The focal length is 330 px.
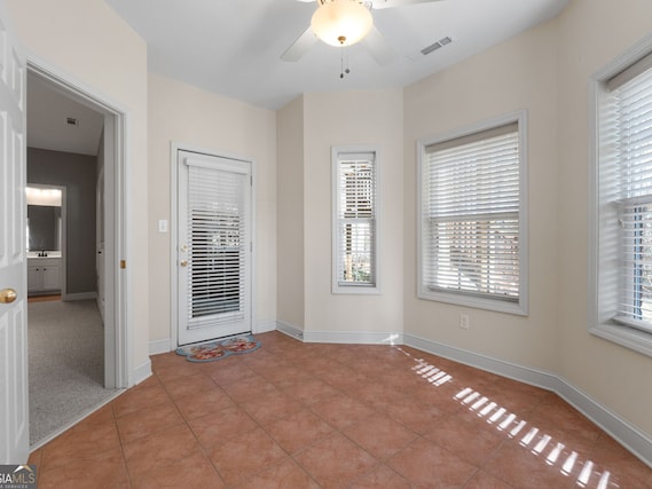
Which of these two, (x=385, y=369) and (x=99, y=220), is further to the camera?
(x=99, y=220)

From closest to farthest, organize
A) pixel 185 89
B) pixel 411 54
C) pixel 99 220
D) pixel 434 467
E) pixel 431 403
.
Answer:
1. pixel 434 467
2. pixel 431 403
3. pixel 411 54
4. pixel 185 89
5. pixel 99 220

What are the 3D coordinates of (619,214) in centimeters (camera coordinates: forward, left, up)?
(198, -180, 18)

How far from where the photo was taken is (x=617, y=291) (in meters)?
2.01

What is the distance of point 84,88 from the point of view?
6.97ft

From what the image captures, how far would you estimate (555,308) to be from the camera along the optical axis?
7.90ft

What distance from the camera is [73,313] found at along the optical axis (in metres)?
5.16

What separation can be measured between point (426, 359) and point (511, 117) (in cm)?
224

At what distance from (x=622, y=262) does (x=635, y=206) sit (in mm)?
347

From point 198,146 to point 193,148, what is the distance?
0.25 ft

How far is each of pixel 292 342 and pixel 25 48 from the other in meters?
3.08

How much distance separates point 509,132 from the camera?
269 cm

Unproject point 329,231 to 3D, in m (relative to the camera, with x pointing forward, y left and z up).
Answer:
(3.64, -0.04, 0.14)

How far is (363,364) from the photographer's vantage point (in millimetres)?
2968

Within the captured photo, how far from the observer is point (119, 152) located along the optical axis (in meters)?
2.49

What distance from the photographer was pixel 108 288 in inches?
100

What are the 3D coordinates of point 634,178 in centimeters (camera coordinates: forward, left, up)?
(188, -180, 39)

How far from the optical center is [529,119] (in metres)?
2.52

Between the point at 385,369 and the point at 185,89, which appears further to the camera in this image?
the point at 185,89

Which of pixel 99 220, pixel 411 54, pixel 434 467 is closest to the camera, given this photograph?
pixel 434 467

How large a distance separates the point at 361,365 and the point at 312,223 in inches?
62.5

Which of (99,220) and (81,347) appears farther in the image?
(99,220)

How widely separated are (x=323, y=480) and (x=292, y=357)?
165 centimetres
